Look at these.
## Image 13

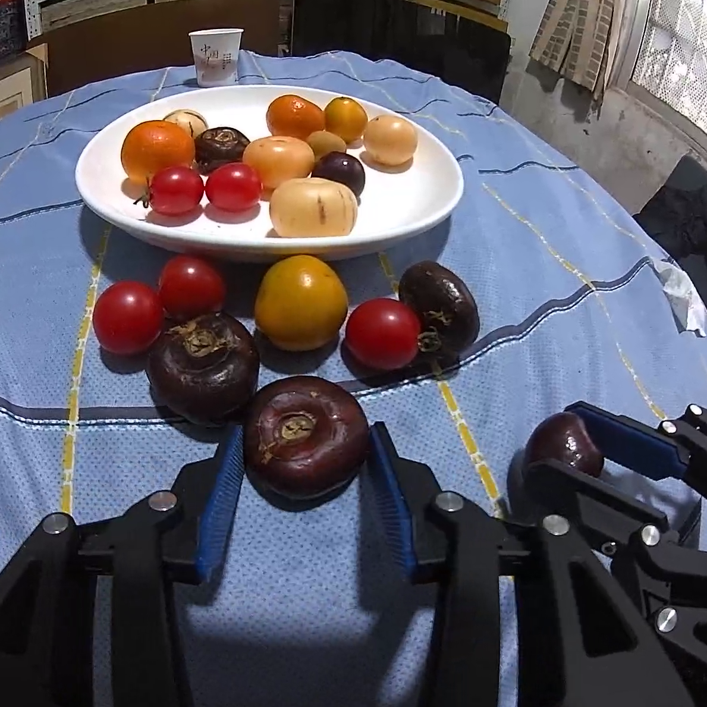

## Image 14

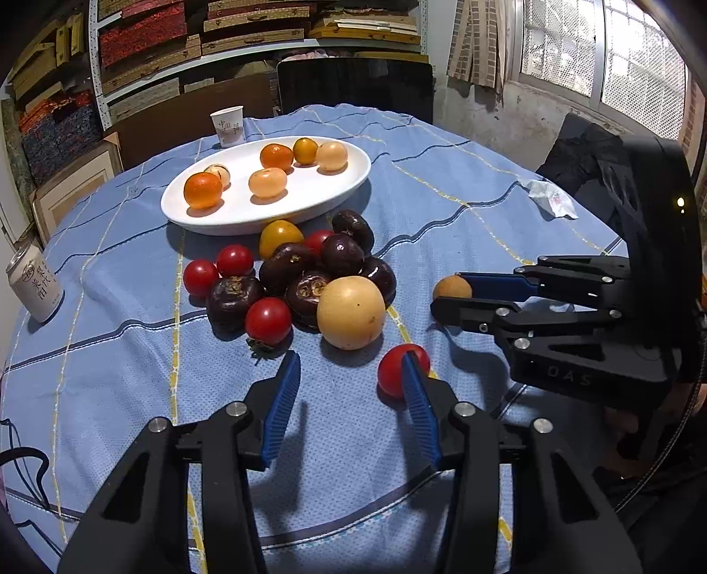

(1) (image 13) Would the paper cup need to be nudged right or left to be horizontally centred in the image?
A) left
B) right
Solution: B) right
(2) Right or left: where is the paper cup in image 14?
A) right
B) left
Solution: B) left
